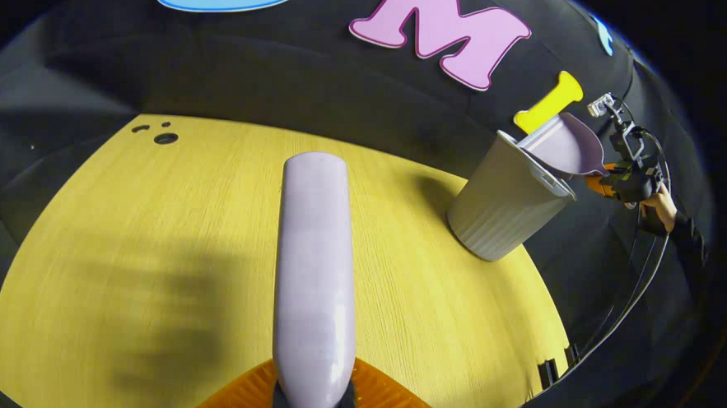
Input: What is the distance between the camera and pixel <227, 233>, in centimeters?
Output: Around 33.4 cm
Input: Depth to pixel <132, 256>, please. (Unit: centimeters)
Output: Around 23.5 cm
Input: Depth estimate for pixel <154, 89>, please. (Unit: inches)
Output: Around 17.2 in
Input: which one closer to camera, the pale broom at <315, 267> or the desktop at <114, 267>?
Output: The pale broom
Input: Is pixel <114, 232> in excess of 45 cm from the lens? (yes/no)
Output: No
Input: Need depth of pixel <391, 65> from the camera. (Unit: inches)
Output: Around 20.7 in
